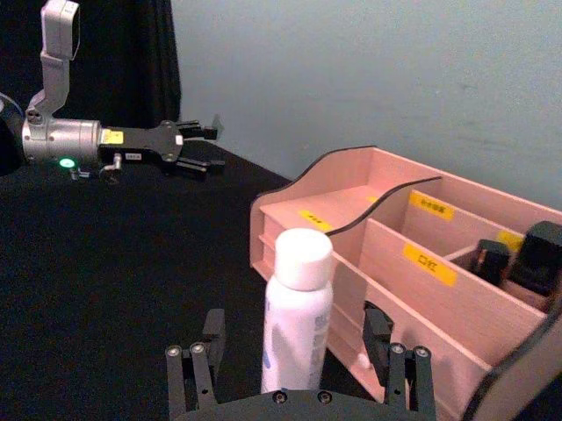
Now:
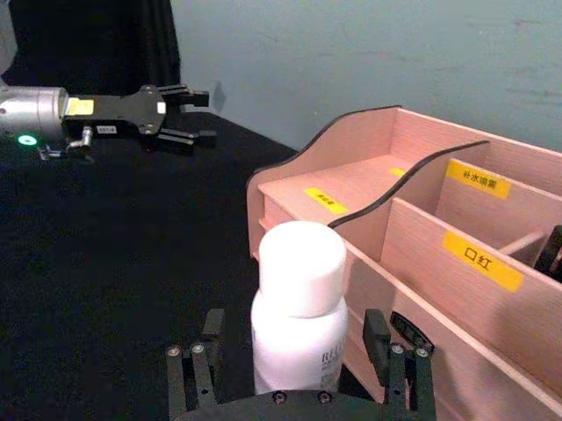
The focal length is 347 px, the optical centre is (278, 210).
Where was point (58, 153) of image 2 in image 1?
[87, 175]
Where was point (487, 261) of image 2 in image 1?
[434, 265]
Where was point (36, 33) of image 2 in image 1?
hidden
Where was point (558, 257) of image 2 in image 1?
[480, 261]
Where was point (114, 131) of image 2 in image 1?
[139, 157]
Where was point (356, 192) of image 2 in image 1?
[338, 214]
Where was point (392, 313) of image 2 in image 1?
[365, 302]
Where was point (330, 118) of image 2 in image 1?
[317, 152]
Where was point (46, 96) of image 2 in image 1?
[86, 128]
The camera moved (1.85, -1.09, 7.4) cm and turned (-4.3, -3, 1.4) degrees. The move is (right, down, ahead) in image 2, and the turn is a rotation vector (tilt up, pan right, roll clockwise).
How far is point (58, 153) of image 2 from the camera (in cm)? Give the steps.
In image 1: (87, 175)
Lens distortion: small
Corrected for the turn = (87, 175) rotated by (4.3, 3, -1.4) degrees = (107, 154)
Shift in x = 107 - 58 = 49 px
Pixels from centre = 107 - 278 = -171 px
Depth = (focal length × move right - pixels from centre × move ahead) / shift = (347 × 1.85 - (-171) × 7.4) / 49 = (641.95 - (-1265.4)) / 49 = 1907.35 / 49 = 38.9 cm
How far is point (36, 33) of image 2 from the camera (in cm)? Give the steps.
In image 1: hidden, so can't triangulate
Estimated depth ≈ 75.4 cm
